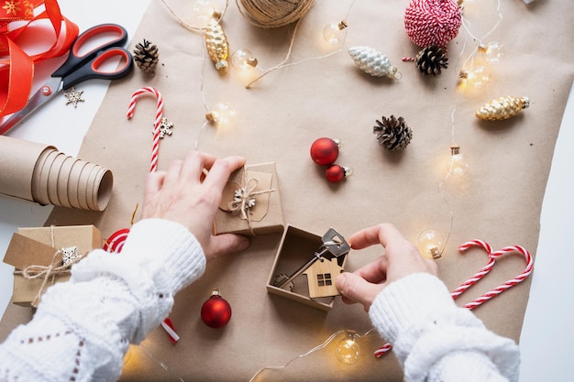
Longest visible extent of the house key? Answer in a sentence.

It comes to about 0.087 m.

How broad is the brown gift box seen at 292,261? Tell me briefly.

Close to 0.087 m.

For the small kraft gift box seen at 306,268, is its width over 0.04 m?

Yes

